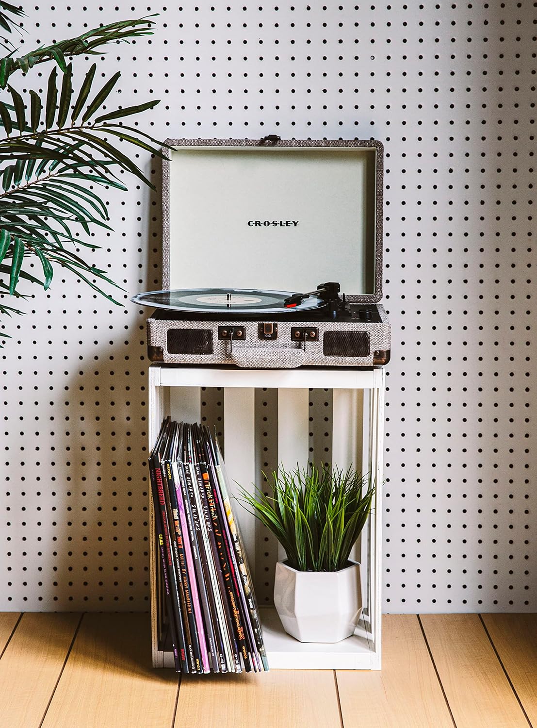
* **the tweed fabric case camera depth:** 1.52 m
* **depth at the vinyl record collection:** 1.56 m
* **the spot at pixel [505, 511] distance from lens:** 1.80 m
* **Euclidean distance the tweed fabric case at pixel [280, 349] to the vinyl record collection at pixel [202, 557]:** 0.32 m
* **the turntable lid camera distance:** 1.73 m
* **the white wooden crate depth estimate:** 1.76 m
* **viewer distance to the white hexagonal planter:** 1.62 m
